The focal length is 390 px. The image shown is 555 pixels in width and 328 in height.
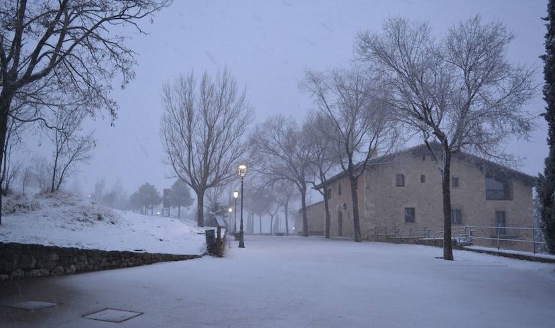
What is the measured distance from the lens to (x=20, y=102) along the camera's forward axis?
43.5 feet

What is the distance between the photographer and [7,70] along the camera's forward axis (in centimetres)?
990

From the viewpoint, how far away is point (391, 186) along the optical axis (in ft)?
100

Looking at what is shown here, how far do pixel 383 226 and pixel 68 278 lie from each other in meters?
25.5

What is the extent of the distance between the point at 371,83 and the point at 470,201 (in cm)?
1959

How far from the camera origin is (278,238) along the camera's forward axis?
33201 millimetres

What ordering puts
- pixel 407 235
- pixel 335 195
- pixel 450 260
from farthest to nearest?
pixel 335 195 > pixel 407 235 > pixel 450 260

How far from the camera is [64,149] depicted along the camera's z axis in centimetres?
2045

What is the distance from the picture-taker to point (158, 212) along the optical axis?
72.7 metres

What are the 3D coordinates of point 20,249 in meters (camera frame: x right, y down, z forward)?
(-5.15, 1.71, 7.88)

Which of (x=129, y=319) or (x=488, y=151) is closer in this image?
(x=129, y=319)

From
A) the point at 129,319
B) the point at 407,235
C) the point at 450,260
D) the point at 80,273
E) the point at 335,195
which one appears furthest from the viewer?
the point at 335,195

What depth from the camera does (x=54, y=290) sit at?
22.5ft

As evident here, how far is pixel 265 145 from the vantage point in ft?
114

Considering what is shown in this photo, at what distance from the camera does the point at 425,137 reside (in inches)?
609

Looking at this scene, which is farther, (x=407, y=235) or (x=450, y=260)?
(x=407, y=235)

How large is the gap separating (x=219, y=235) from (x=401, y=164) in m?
20.6

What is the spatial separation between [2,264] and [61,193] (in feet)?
29.7

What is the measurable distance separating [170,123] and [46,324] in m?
23.2

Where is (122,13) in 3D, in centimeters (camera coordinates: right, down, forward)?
(-422, -412, 1069)

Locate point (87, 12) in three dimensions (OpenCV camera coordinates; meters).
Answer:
(-5.03, -4.01, 10.35)

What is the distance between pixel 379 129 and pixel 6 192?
20311 millimetres

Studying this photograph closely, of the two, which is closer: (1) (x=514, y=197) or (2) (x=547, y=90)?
(2) (x=547, y=90)
